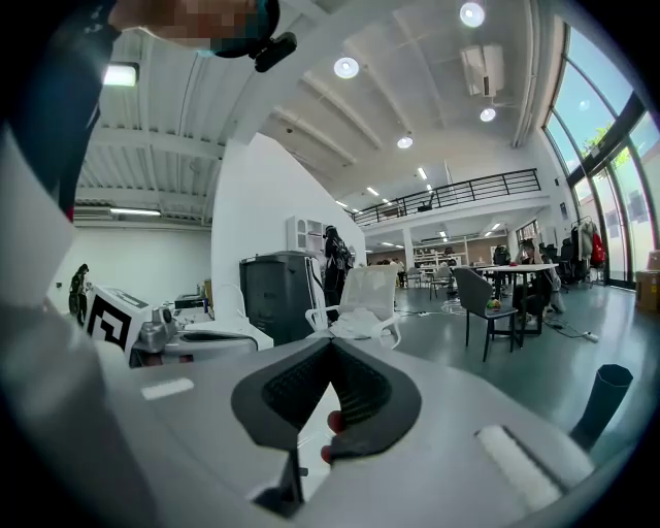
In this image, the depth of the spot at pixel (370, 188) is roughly 707.4 centimeters.
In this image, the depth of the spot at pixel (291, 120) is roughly 384.4 centimeters.
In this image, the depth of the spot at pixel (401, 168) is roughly 518.7 centimeters.
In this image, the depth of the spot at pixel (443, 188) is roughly 434.2 centimeters.
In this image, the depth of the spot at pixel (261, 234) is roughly 226.6 centimeters.
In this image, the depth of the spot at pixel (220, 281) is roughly 121.1 centimeters.
